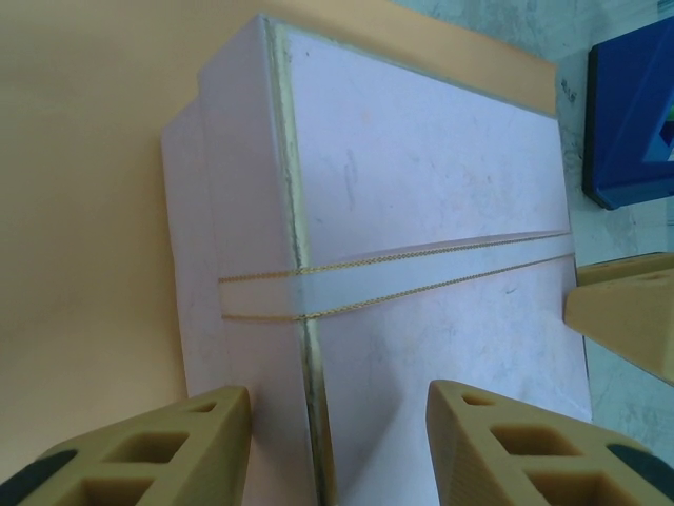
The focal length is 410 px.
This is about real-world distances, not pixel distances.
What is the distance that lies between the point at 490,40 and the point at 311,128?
25.4 cm

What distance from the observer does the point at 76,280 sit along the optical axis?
0.119 m

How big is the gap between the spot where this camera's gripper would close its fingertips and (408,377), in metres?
0.017

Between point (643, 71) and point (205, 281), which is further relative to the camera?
point (643, 71)

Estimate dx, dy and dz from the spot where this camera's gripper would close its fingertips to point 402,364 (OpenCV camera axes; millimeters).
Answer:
(15, -8, 1)

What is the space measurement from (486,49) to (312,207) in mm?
253

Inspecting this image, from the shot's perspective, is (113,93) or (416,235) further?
(113,93)

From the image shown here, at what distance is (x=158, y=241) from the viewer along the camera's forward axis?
0.135 metres

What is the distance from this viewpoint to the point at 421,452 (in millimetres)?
98

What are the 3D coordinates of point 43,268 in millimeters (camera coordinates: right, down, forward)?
(-81, 5, 114)

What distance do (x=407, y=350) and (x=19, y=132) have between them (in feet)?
0.391

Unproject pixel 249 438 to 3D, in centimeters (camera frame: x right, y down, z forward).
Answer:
(-1.9, 4.3, 9.5)

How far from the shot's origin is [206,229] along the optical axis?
0.105 meters

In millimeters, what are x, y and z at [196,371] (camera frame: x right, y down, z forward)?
(-40, 36, 120)

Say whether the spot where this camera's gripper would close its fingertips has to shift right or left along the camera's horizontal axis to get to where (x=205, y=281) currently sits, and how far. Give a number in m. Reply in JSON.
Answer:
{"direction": "left", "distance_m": 0.034}

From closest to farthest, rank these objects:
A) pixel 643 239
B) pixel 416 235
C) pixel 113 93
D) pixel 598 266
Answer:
pixel 416 235, pixel 113 93, pixel 598 266, pixel 643 239

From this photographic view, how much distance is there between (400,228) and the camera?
0.096 metres

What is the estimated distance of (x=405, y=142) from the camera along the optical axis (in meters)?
0.099

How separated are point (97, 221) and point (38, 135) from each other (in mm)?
28

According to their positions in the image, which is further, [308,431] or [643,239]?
[643,239]

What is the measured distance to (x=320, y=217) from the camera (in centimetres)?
8.1

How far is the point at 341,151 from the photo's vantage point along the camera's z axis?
3.38 inches

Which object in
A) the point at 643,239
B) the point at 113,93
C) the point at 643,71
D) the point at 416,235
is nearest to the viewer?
the point at 416,235

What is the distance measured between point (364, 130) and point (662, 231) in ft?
2.043

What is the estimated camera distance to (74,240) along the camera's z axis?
120 mm

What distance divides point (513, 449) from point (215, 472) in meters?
0.053

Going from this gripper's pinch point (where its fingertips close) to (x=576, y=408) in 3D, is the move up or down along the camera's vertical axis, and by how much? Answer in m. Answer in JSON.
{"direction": "down", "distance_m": 0.031}
